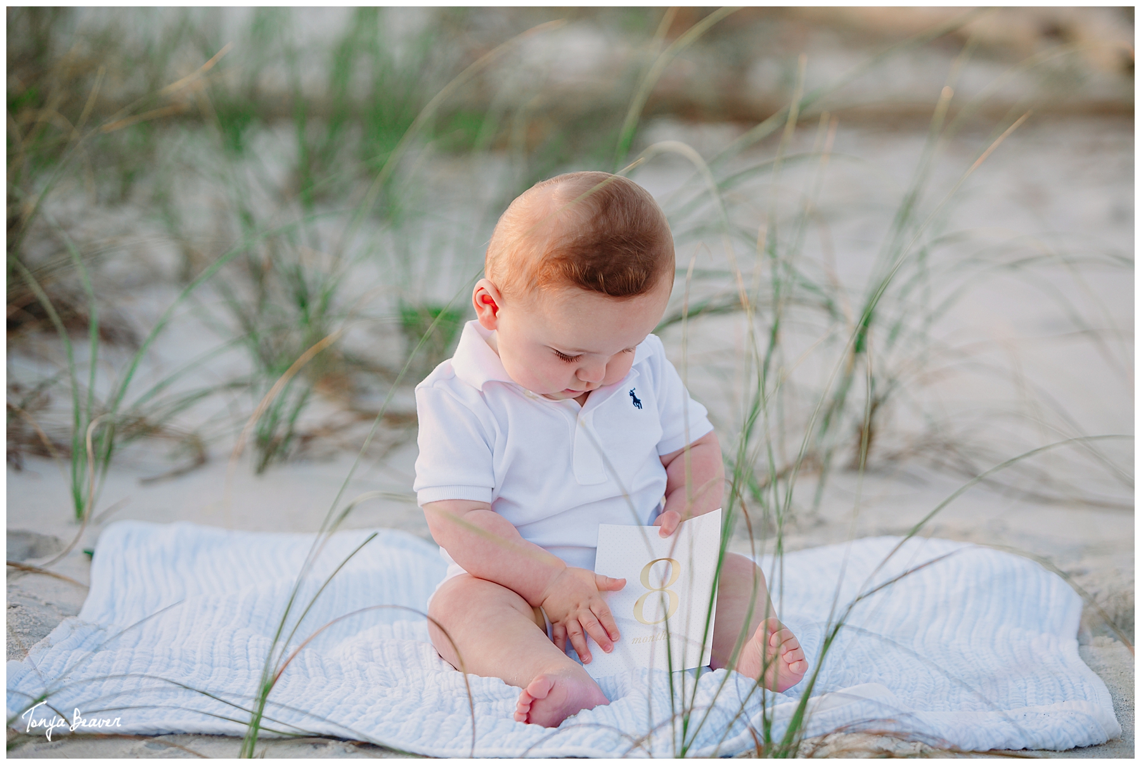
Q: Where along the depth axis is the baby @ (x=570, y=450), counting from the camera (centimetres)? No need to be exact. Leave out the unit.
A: 102
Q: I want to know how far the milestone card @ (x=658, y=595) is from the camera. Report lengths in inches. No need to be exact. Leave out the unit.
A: 40
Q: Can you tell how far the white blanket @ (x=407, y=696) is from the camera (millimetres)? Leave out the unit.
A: 971
